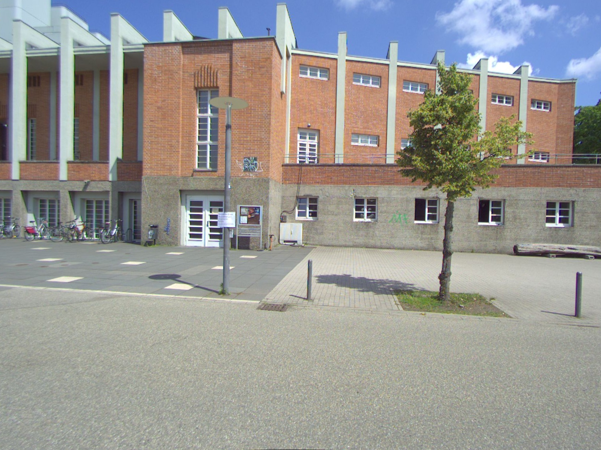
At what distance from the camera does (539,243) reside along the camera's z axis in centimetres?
1710

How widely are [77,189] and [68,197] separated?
616 mm

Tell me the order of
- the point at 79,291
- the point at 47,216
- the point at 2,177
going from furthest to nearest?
the point at 47,216, the point at 2,177, the point at 79,291

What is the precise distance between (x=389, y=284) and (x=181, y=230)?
1120cm

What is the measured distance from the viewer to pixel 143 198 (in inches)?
672

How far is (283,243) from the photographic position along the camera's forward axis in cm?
1798

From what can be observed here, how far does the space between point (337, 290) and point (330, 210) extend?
35.6ft

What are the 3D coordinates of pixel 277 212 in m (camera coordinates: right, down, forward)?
(-1.19, -0.60, 18.95)

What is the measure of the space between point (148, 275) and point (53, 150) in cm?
1860

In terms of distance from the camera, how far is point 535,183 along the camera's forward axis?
694 inches

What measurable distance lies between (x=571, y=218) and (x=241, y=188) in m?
15.3

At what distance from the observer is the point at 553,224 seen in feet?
57.6

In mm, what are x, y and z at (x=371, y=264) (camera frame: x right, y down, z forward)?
(2281, 1236, 11944)

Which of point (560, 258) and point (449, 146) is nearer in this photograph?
point (449, 146)

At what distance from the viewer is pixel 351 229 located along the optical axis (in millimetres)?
18708

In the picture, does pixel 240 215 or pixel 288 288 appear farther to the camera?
pixel 240 215

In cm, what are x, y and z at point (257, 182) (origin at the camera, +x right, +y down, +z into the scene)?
(-189, -179, 1629)

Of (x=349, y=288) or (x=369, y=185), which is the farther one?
(x=369, y=185)

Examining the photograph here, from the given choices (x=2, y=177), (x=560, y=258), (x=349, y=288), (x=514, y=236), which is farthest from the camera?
(x=2, y=177)

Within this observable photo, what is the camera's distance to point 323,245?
1756cm

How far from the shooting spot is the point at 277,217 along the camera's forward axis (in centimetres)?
1884

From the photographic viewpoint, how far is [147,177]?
16977 millimetres

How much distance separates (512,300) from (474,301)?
773 millimetres
